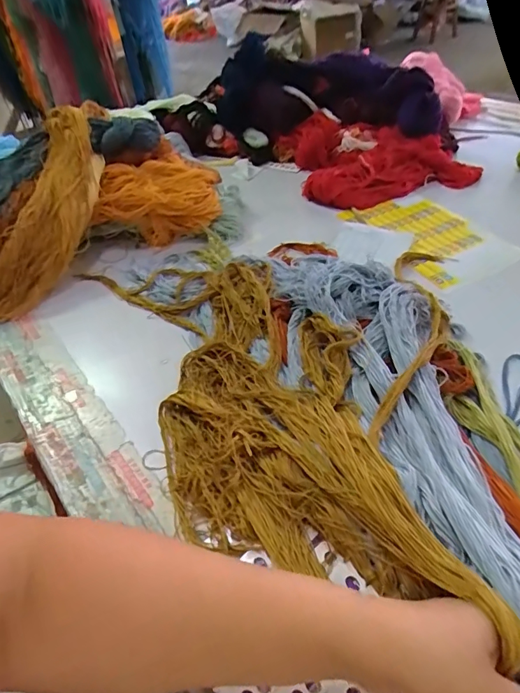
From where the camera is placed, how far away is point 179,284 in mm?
634

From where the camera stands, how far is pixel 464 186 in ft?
2.62

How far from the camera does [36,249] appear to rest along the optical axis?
64.8 centimetres

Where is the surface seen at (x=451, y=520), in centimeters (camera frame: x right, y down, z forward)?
(14.6, 13.3, 34.4)

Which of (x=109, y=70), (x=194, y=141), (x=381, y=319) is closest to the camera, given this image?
(x=381, y=319)

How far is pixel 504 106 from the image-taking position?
3.390 feet

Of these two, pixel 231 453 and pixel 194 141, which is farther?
pixel 194 141

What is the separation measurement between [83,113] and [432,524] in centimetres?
77.0

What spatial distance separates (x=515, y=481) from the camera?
1.284ft

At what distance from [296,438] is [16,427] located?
1.11 m

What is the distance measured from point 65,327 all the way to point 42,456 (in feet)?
0.75

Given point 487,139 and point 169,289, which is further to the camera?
point 487,139

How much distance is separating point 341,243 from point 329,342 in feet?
0.82

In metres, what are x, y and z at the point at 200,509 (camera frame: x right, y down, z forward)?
(-0.053, 0.145, 0.402)

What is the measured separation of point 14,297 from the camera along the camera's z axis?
0.63 meters

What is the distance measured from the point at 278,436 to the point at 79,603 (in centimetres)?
21.8

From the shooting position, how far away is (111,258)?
740 millimetres

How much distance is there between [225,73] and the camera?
98.8 centimetres

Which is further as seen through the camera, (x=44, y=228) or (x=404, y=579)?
(x=44, y=228)

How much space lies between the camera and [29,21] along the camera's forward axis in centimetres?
128.4

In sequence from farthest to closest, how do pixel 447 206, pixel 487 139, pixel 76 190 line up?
1. pixel 487 139
2. pixel 447 206
3. pixel 76 190

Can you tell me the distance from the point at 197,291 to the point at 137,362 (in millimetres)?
123

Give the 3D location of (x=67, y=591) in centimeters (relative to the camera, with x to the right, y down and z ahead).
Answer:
(-10.4, 13.3, 24.5)
